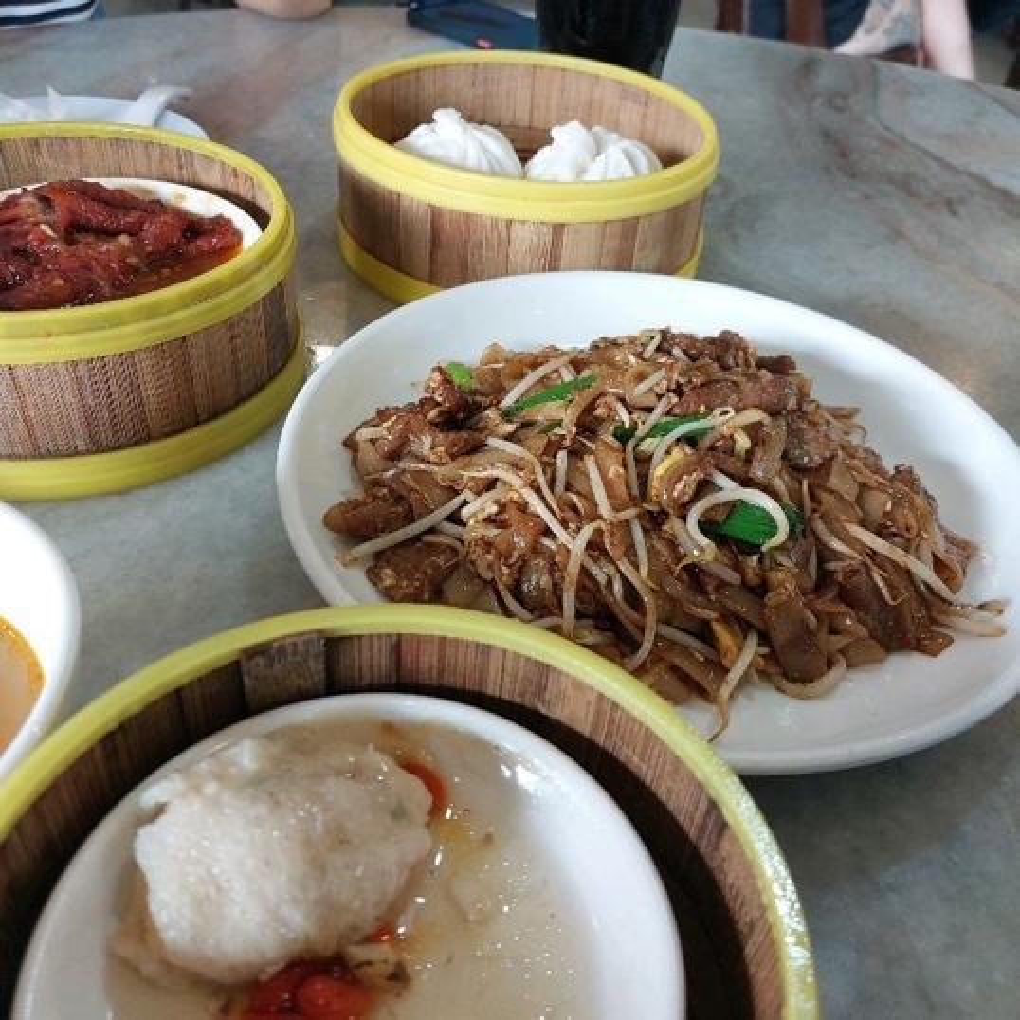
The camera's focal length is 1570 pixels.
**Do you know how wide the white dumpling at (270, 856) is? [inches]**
1.9 inches.

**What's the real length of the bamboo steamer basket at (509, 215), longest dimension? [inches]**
5.9 inches.

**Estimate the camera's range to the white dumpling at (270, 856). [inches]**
13.2 inches.

